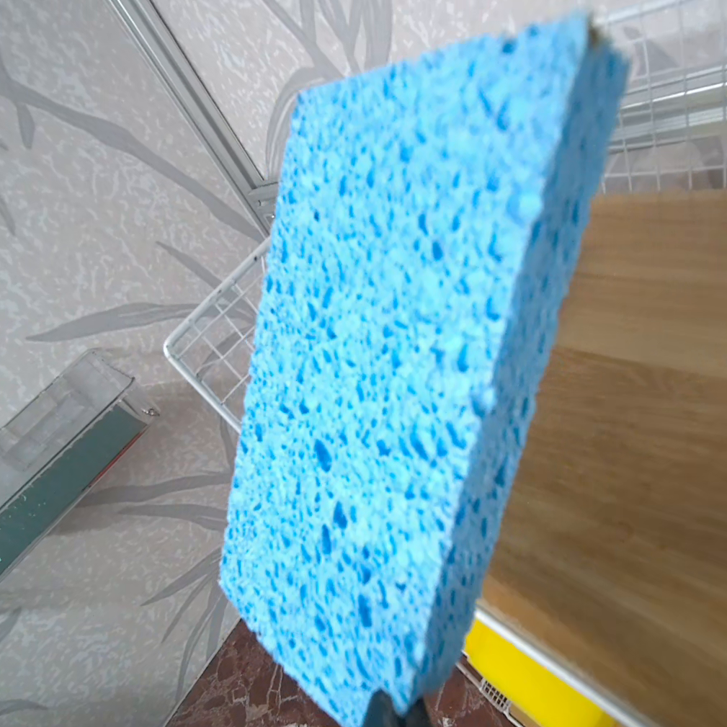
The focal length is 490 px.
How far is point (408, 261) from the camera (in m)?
0.085
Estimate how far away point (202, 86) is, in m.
0.609
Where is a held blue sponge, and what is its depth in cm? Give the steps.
Location: (413, 358)
Opposite edges: (294, 678), (478, 38)
Size in the image = √((478 − 294)² + (678 − 38)²) = 666 px
Actual size ≈ 11.6 cm
Depth = focal length × actual size ÷ size in the image = 490 × 11.6 ÷ 666 = 8.5 cm
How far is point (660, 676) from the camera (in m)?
0.113
